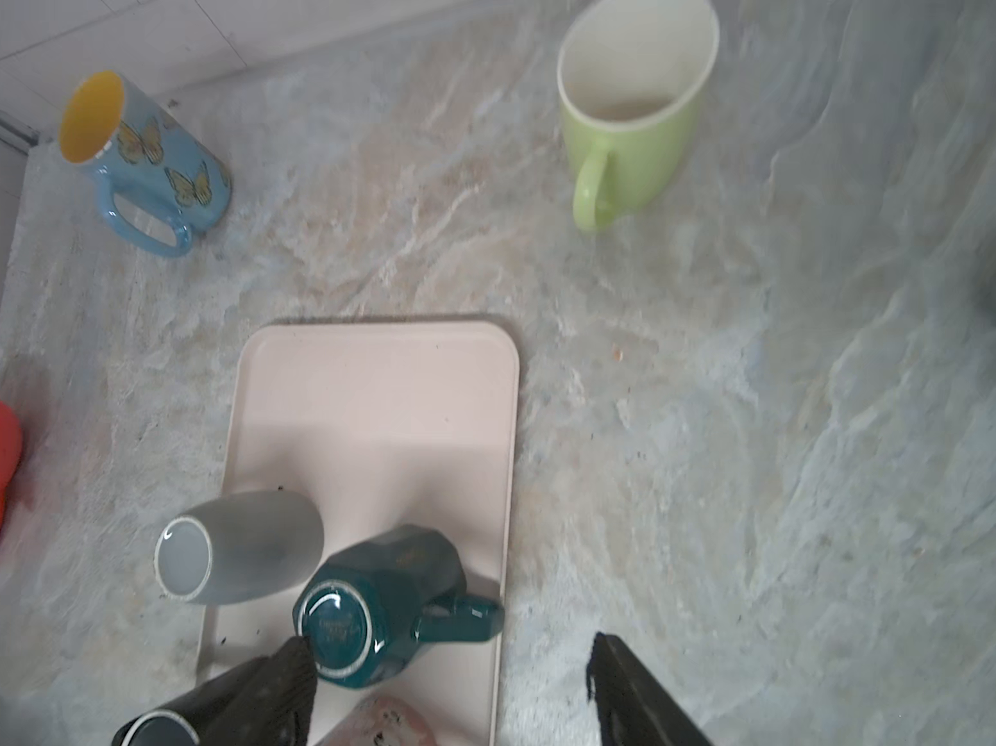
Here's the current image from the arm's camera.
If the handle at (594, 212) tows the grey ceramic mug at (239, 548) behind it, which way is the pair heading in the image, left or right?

Right.

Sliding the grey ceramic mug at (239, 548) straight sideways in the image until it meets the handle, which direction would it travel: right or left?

Right.

